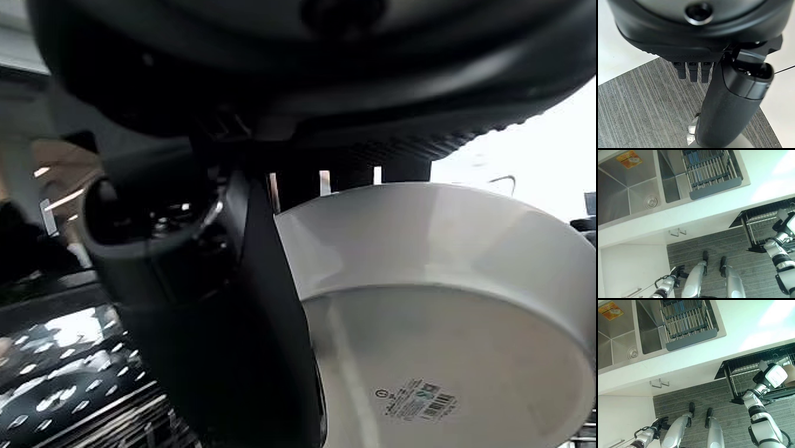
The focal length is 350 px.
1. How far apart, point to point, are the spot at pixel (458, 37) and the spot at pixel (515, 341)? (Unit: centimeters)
9.3 cm
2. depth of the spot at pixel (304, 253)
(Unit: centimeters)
10.9 cm
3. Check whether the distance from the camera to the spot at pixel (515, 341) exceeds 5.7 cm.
yep
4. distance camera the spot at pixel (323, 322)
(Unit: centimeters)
10.8 cm
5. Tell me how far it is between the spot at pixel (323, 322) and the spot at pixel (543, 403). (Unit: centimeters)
8.5 cm
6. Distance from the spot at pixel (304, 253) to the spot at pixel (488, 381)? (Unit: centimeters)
7.8 cm
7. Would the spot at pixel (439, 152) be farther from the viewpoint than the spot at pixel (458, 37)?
yep
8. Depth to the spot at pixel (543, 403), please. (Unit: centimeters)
11.8 cm
